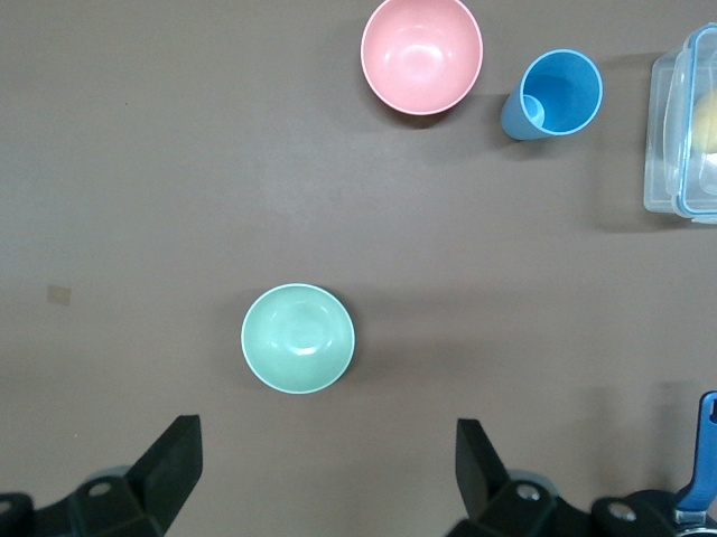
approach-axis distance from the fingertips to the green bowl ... 395 mm
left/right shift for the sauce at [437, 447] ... Sauce not visible
